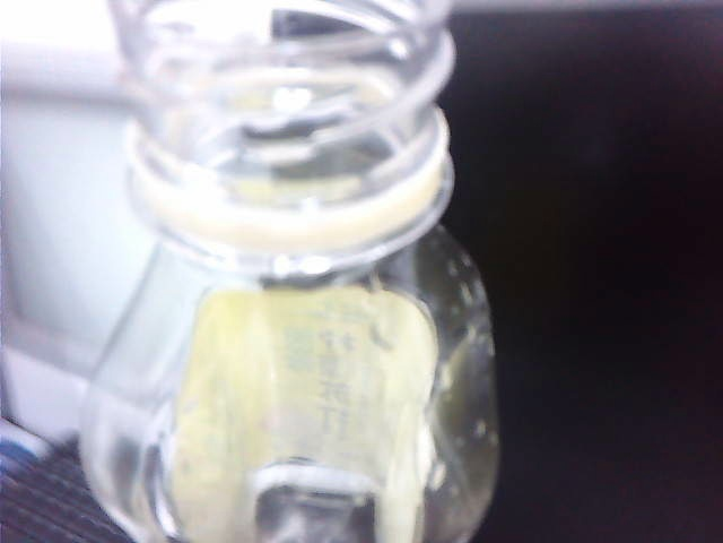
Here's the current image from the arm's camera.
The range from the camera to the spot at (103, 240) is 19 inches.
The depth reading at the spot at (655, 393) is 8 inches.
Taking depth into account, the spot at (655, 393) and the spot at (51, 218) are 21 inches apart.
